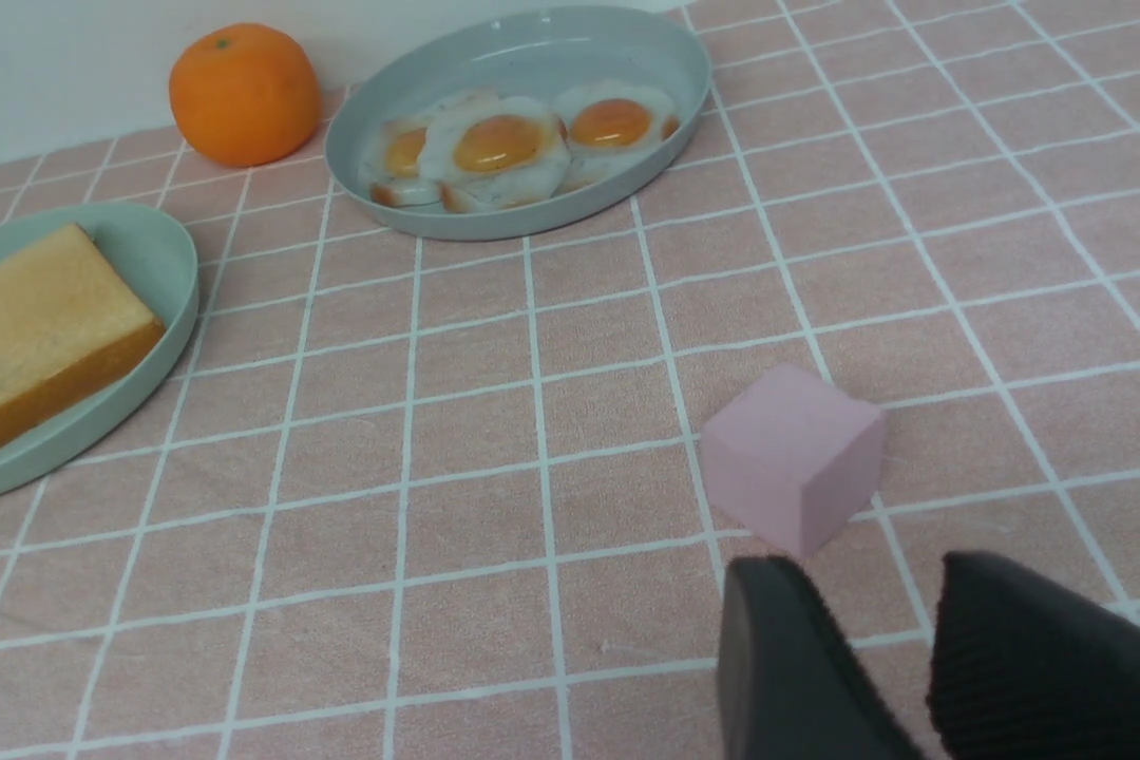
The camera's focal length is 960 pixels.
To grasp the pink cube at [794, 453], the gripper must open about 5.1cm.
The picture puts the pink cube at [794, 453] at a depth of 25.7cm.
